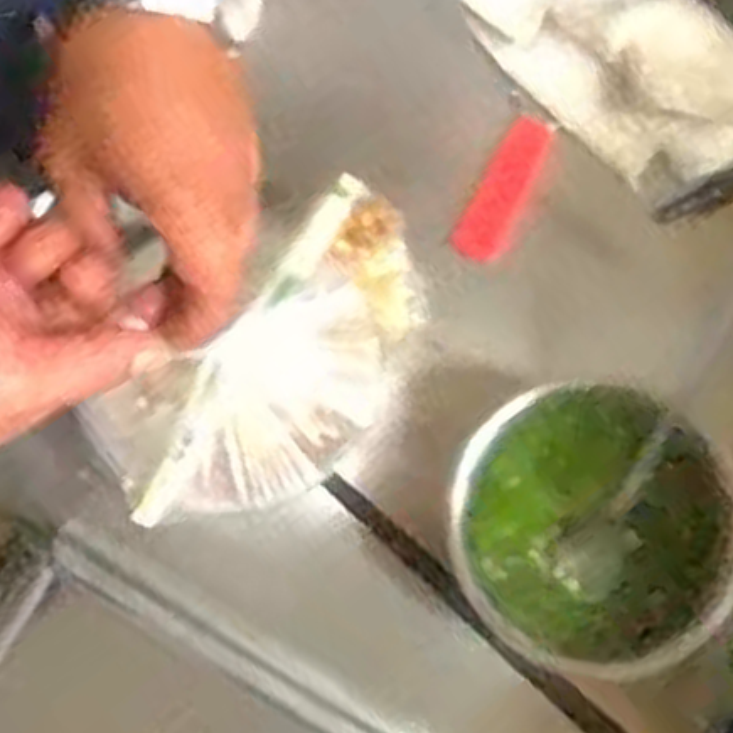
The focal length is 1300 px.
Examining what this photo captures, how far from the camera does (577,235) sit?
2.244ft

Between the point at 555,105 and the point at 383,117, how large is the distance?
97 mm

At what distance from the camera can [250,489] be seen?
60.5cm

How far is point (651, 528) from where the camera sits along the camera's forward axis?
0.619 meters

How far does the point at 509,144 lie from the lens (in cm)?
69.9

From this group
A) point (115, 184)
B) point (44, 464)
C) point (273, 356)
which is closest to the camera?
point (115, 184)

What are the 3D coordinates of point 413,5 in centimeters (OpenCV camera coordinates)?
(2.7, -20.4, 72.4)

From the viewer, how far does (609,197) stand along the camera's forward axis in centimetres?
69.4

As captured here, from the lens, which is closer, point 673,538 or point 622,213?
point 673,538

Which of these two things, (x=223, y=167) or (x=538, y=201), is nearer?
(x=223, y=167)

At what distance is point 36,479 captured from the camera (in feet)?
2.224

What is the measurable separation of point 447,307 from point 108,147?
0.871ft

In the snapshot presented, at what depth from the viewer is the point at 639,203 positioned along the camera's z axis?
69.3 centimetres

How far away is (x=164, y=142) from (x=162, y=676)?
12.65 inches

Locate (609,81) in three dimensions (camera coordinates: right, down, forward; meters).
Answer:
(0.128, -0.150, 0.673)

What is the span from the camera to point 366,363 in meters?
0.617

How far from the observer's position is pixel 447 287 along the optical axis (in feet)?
2.252

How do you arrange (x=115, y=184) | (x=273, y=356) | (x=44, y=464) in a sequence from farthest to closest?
(x=44, y=464) → (x=273, y=356) → (x=115, y=184)

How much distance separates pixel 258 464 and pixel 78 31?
22.7cm

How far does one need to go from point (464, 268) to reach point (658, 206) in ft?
0.365

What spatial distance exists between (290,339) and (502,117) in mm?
192

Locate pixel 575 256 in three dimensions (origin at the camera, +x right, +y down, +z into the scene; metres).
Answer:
(0.110, -0.058, 0.677)

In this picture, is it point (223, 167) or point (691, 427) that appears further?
point (691, 427)
